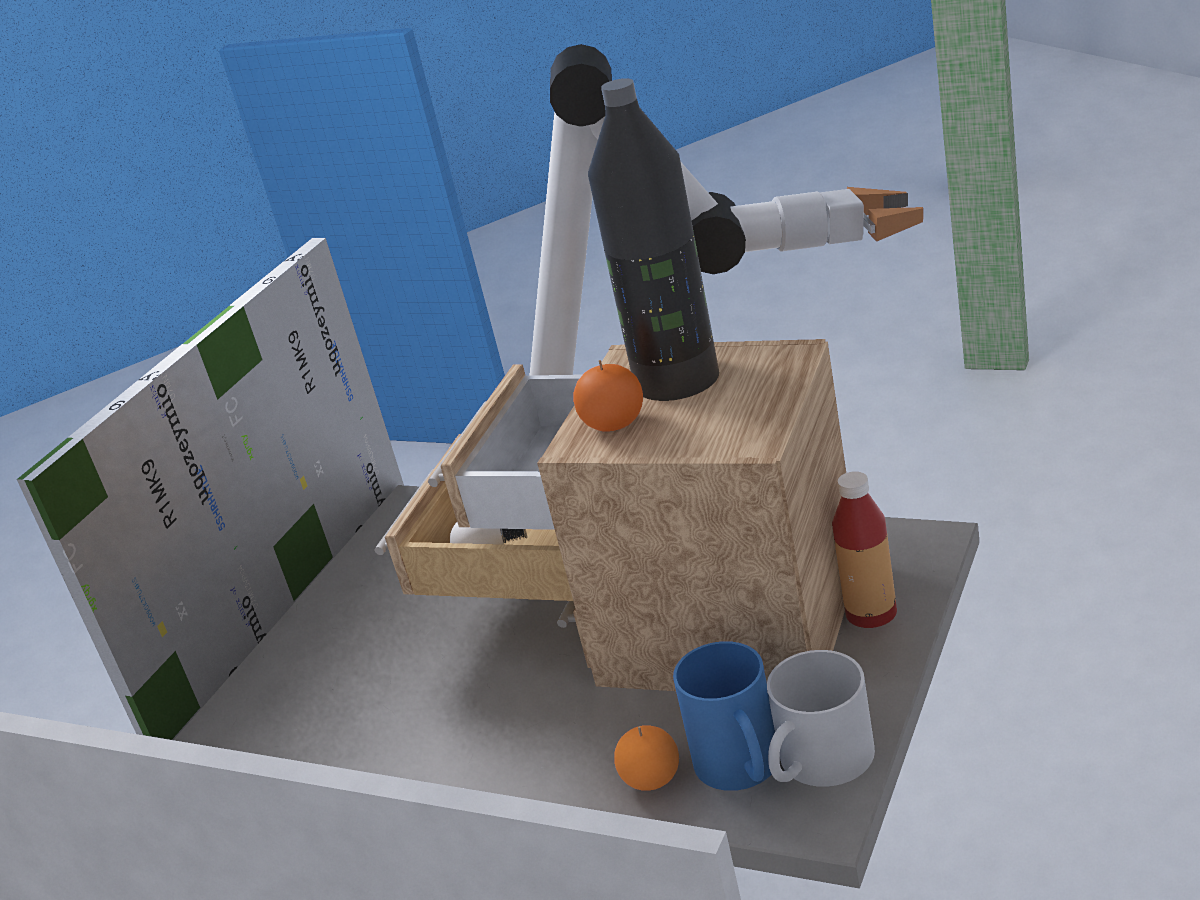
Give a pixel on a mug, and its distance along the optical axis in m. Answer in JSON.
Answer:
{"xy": [728, 722], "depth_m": 1.382}

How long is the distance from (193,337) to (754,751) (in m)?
0.78

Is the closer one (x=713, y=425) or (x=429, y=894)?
(x=429, y=894)

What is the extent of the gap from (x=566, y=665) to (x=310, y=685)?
0.971 feet

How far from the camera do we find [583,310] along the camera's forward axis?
4076mm

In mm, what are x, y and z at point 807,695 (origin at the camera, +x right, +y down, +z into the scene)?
(199, 236, 1459)

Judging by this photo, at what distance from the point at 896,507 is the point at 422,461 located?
114.3 cm

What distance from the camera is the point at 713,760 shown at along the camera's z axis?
141.1 cm

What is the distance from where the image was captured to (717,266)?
5.287ft

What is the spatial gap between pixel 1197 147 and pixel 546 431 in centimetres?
312.0

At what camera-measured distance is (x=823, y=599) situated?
1.53 m

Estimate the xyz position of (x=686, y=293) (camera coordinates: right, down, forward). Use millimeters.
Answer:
(83, -150, 1458)

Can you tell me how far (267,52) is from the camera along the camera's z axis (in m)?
3.18

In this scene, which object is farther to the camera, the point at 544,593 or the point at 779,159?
the point at 779,159

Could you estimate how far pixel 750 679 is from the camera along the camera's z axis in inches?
56.93

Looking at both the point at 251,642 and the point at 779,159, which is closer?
the point at 251,642

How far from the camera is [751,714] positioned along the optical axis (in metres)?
1.39

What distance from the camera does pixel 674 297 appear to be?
145.3cm
